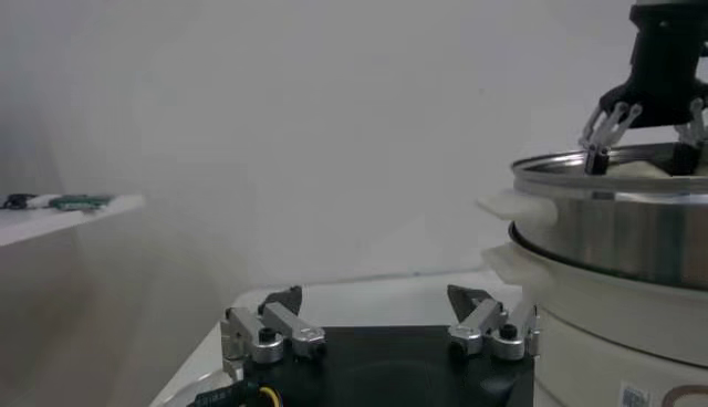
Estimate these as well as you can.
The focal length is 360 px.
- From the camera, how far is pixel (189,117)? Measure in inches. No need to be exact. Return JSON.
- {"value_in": 26}
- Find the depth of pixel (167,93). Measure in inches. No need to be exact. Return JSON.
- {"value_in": 25}
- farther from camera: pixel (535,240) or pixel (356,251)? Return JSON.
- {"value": "pixel (356,251)"}
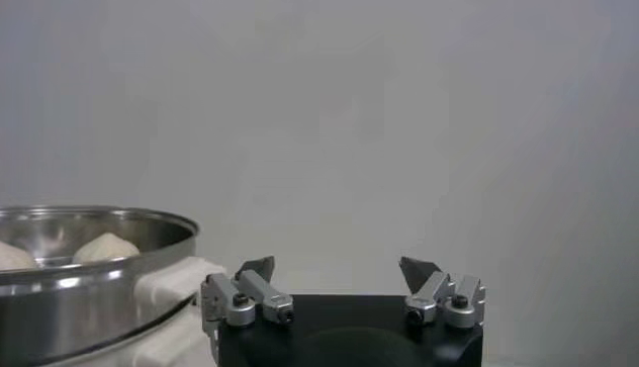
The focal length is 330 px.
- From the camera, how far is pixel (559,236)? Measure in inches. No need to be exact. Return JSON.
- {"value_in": 20}
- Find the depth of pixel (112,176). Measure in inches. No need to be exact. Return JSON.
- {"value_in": 28}
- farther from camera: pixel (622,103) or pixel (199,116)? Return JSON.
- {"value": "pixel (199,116)"}
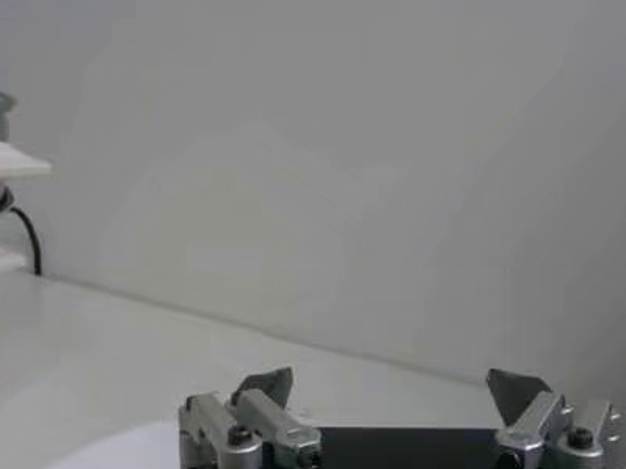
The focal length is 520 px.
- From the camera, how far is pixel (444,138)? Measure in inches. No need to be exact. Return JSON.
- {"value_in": 21}
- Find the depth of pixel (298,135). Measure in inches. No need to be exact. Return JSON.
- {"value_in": 23}
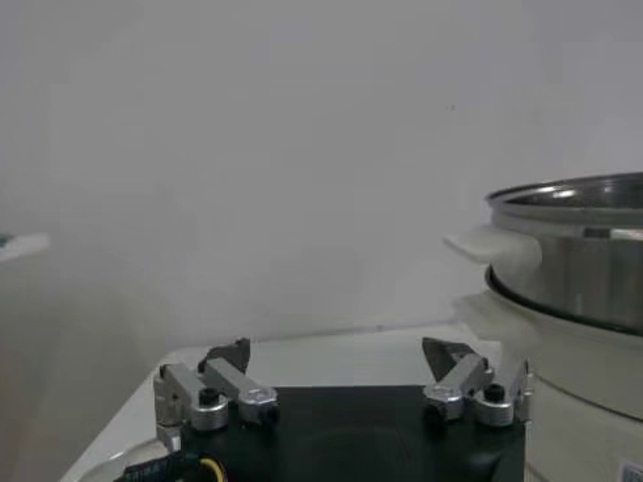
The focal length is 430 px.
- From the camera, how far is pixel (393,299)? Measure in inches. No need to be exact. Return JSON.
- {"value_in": 27}
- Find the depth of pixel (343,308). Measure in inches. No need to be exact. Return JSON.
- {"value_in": 27}
